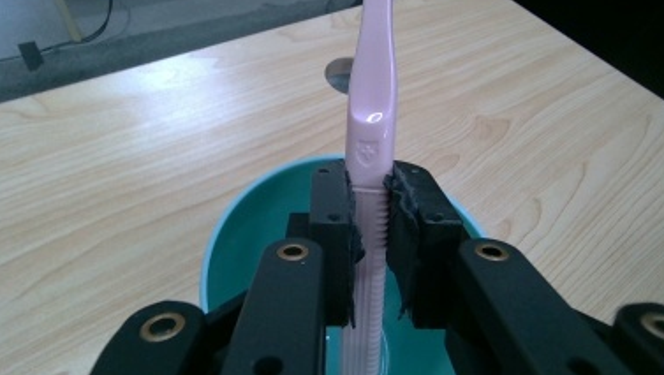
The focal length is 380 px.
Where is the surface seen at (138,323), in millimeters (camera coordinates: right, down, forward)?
(-31, 22, 61)

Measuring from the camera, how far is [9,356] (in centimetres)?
16.7

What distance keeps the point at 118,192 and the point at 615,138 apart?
383 mm

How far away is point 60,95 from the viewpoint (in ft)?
0.849

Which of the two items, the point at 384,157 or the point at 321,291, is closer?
the point at 321,291

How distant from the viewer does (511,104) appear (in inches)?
12.99

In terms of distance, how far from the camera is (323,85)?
0.306 meters

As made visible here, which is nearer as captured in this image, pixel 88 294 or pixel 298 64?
pixel 88 294

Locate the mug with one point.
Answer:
(247, 233)

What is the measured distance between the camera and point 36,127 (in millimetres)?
241

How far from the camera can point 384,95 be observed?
0.094m

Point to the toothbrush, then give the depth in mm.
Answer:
[370, 136], 96 mm

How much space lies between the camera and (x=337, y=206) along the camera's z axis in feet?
0.275

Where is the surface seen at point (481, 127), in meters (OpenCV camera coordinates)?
(0.119, -0.048, 0.305)

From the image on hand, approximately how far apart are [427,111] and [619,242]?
16.1 cm

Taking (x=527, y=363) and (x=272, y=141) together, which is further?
(x=272, y=141)

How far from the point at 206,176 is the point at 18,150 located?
0.373 ft

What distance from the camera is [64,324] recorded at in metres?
0.178

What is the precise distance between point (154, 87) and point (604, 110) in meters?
0.384
